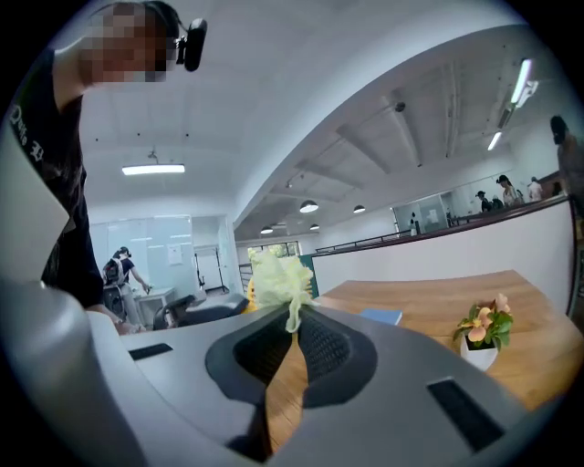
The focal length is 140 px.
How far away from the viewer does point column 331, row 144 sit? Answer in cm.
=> 304 cm
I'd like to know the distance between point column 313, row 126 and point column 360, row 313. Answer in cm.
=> 163 cm
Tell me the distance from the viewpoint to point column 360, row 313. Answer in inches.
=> 18 in
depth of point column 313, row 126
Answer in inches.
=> 48 in
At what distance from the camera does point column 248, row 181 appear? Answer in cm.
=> 270 cm
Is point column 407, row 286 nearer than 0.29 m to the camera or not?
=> no
